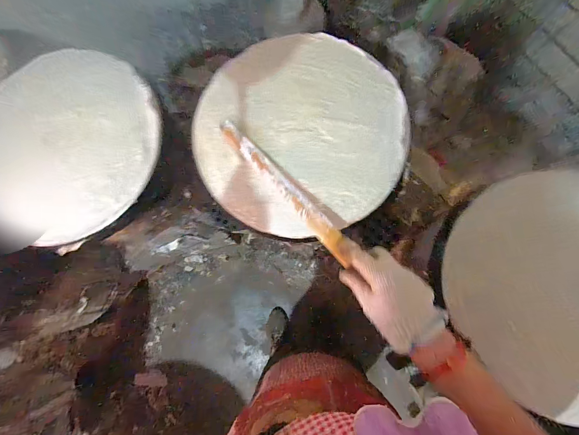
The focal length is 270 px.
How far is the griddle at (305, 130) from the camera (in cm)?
47.6
